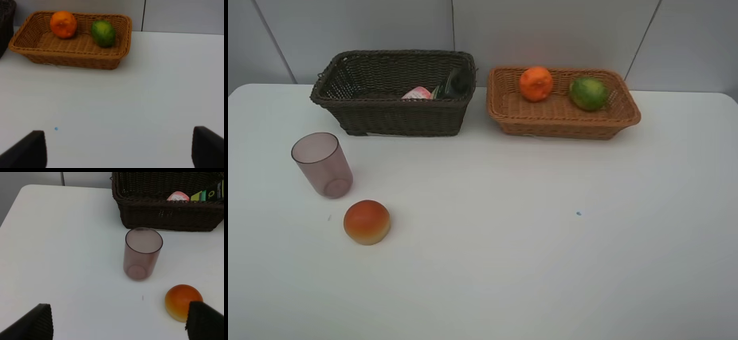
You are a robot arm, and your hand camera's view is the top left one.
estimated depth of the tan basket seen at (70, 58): 519 millimeters.
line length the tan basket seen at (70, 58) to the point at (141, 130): 244 millimeters.
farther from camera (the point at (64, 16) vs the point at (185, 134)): The point at (64, 16).
